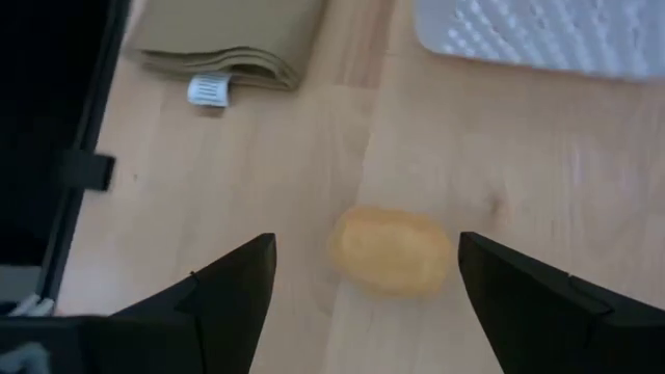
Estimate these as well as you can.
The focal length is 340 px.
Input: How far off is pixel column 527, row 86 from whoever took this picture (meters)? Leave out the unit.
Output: 0.18
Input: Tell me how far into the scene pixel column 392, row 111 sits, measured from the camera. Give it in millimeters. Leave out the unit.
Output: 191
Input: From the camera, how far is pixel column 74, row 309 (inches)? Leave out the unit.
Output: 9
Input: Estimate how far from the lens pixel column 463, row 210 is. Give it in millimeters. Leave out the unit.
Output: 179
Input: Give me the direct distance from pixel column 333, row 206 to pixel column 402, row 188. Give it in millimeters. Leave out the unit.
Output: 40
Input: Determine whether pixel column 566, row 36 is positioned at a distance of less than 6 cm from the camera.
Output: no
